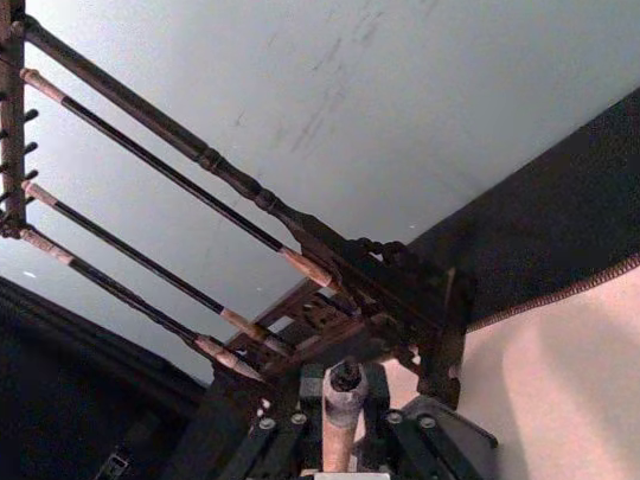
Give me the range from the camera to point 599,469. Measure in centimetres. 18.6 cm
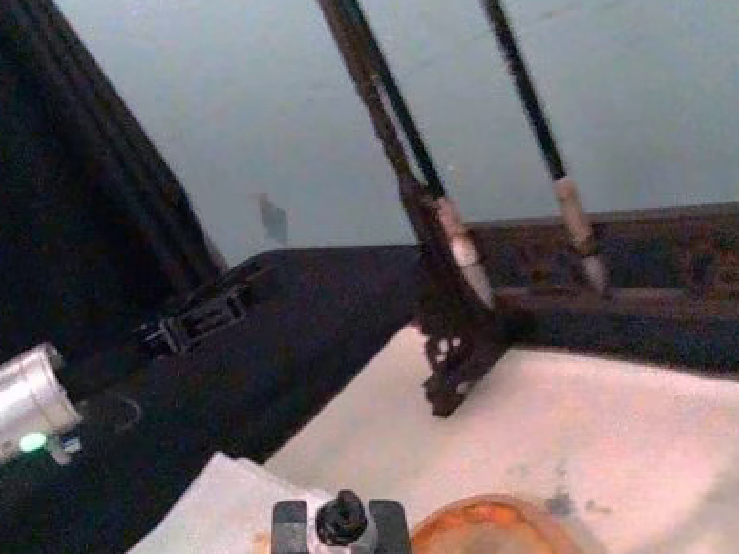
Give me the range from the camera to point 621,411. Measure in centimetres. 41.7 cm
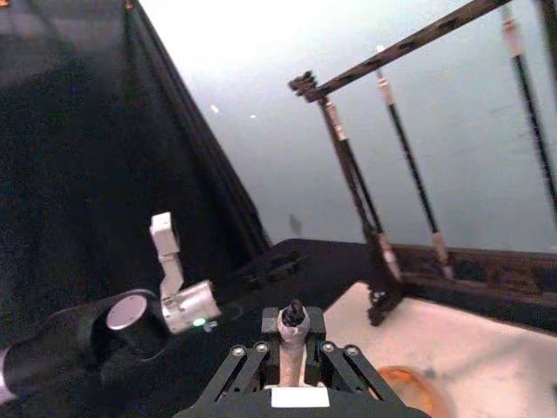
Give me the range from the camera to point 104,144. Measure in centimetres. 97.3 cm
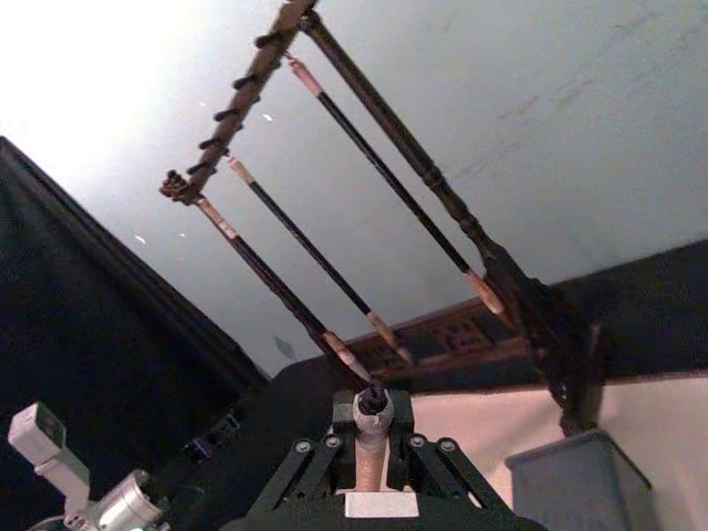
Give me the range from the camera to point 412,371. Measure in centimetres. 42.6 cm
